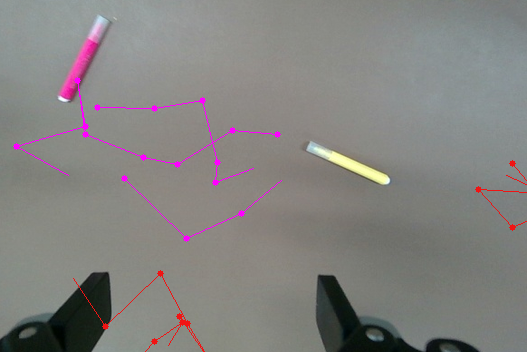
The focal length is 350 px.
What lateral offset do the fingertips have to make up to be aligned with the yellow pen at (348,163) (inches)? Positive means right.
6.8

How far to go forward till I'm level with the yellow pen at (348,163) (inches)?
14.0

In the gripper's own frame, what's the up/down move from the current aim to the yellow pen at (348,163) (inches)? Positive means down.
-0.2

